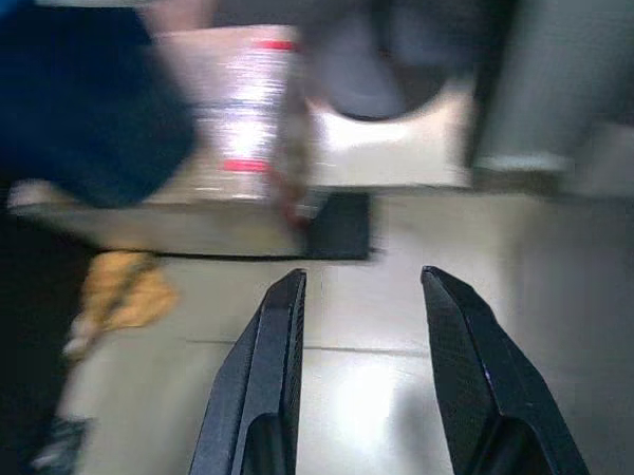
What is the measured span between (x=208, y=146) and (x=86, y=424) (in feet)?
1.804

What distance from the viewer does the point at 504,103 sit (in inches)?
21.89

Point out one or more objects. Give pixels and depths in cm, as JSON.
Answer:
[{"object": "yellowish cloth", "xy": [120, 289], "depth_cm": 81.8}]

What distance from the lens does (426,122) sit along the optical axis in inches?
32.57

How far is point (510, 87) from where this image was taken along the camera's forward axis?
52.8 cm

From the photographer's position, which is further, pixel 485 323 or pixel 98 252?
pixel 98 252

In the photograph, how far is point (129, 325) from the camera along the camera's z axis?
2.656 feet

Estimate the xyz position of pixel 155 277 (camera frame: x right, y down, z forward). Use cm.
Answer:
(-31.3, 7.7, 83.8)

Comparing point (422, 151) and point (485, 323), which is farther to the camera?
point (422, 151)

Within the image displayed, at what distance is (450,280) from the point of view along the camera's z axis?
99 millimetres

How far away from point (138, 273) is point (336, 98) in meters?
0.525

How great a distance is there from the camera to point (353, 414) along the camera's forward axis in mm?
696

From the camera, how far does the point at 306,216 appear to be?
2.612ft

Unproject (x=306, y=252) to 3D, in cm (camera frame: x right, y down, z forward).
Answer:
(-1.7, 2.8, 80.3)

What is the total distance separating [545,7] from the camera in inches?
16.70

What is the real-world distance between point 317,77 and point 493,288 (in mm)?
553

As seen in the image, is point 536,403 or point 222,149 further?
point 222,149

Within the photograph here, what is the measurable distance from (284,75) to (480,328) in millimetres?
629
